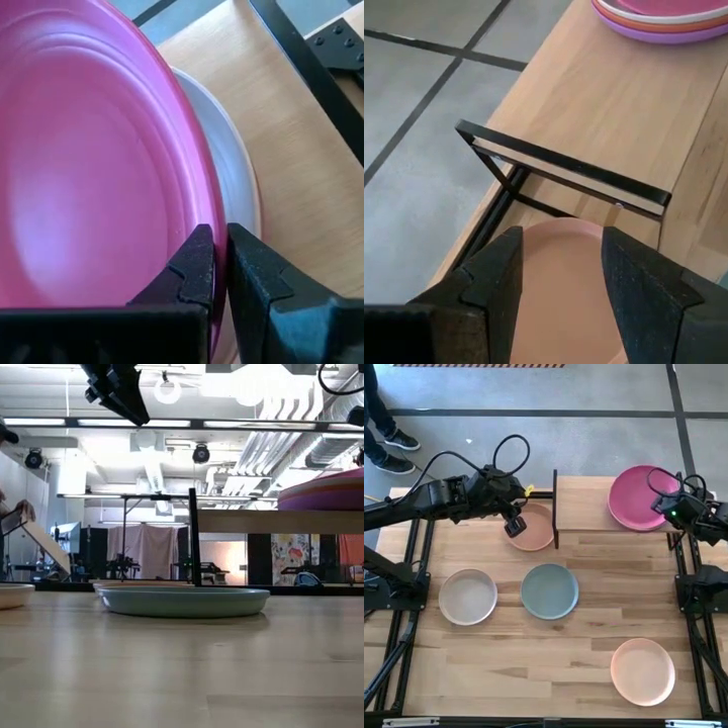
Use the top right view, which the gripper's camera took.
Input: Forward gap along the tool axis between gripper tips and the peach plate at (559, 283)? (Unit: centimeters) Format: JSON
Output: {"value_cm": 23.4}
